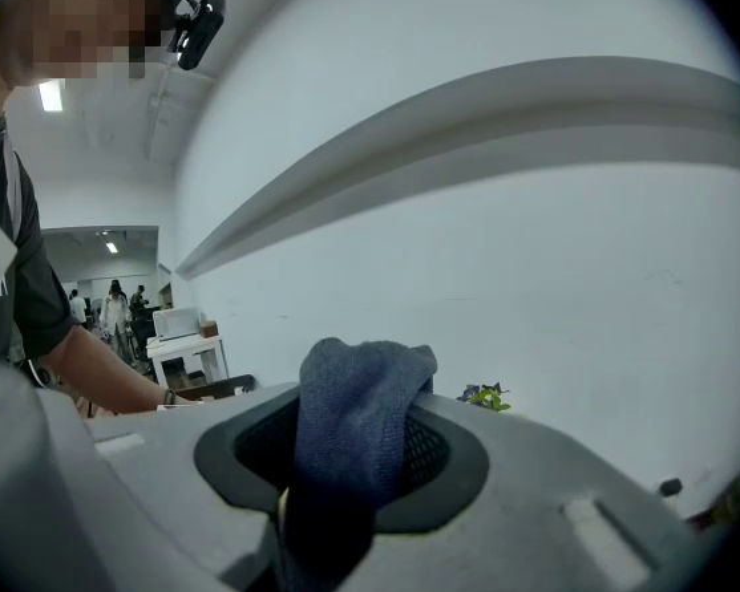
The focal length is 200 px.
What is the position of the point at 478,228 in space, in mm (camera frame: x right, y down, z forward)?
(257, -153, 430)

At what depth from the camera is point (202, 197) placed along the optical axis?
965 mm

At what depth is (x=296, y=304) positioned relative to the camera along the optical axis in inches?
31.31

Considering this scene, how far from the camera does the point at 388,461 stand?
0.242ft

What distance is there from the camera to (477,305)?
0.462 m

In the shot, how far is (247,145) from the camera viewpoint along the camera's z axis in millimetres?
618

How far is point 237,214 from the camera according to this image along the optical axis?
0.745 meters

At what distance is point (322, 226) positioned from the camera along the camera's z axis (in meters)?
0.665

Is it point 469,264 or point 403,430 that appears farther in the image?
point 469,264

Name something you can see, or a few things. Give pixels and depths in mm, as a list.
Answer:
- cloth (362, 377): 83 mm

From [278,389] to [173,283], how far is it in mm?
3134

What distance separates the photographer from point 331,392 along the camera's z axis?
77mm

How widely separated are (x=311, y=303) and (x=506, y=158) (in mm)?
751

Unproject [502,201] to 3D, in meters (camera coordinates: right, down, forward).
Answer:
(0.306, -0.210, 0.391)

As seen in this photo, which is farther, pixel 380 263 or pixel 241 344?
pixel 241 344

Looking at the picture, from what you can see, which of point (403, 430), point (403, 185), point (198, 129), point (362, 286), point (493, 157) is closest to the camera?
point (403, 430)

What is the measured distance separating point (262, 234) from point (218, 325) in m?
1.077

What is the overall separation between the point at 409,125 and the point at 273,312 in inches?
36.03
